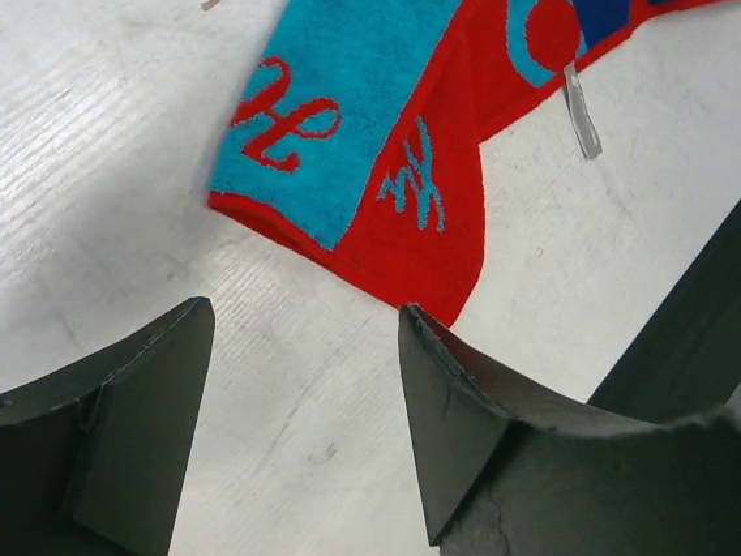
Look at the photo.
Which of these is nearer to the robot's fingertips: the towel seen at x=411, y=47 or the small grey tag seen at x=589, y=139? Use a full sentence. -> Of the towel seen at x=411, y=47 and the small grey tag seen at x=589, y=139, the one closer to the gripper's fingertips is the towel.
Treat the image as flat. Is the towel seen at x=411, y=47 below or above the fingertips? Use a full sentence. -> The towel seen at x=411, y=47 appears above the fingertips in the image.
